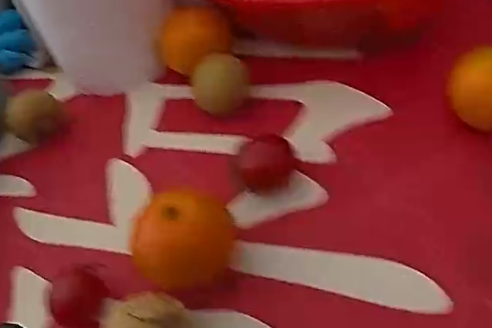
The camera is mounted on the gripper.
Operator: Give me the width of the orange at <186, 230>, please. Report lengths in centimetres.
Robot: Just about 3.6cm.
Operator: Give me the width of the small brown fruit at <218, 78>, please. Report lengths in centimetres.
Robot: Just about 2.5cm.
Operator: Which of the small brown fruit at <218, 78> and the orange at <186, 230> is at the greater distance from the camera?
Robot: It would be the small brown fruit.
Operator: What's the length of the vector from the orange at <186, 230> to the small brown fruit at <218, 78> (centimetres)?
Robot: It comes to 8.1cm.
